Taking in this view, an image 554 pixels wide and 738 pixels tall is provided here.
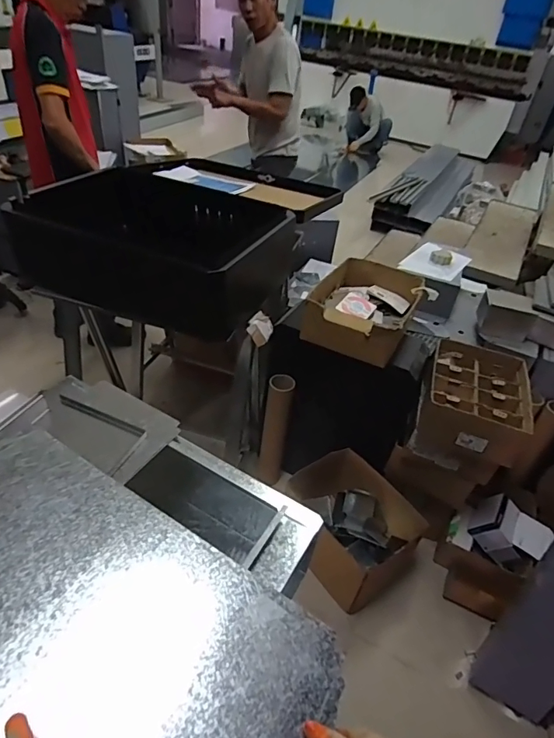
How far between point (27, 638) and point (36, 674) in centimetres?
4.3

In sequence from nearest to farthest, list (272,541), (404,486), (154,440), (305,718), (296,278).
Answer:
(305,718) → (272,541) → (154,440) → (404,486) → (296,278)

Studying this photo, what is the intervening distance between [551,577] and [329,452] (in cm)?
86.9

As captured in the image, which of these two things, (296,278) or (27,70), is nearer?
(27,70)

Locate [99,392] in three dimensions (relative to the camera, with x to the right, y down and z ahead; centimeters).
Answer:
(-35.7, 5.0, 92.0)

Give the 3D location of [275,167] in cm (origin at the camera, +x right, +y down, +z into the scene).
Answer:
(-0.8, -115.6, 266.8)

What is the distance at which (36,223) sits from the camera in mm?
1366

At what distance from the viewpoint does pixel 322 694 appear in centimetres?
58.1

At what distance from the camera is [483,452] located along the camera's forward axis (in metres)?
1.387

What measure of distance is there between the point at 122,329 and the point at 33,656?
5.217 feet

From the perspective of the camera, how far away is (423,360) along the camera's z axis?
59.43 inches

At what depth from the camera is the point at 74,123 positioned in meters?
1.763

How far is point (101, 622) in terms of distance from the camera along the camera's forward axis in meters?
0.589

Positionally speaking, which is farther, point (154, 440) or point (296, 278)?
point (296, 278)

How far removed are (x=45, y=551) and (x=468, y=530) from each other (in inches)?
58.85

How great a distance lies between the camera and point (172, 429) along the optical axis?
86.7 cm

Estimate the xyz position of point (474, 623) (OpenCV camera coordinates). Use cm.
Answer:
(65.8, 85.1, 149.3)

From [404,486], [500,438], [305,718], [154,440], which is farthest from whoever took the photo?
[404,486]

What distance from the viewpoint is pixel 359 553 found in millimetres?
1563

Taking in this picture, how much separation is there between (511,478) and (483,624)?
1.859ft

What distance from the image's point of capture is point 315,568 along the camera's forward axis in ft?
5.061

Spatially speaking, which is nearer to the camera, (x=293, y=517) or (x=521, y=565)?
(x=293, y=517)

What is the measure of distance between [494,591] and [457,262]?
1.242 meters
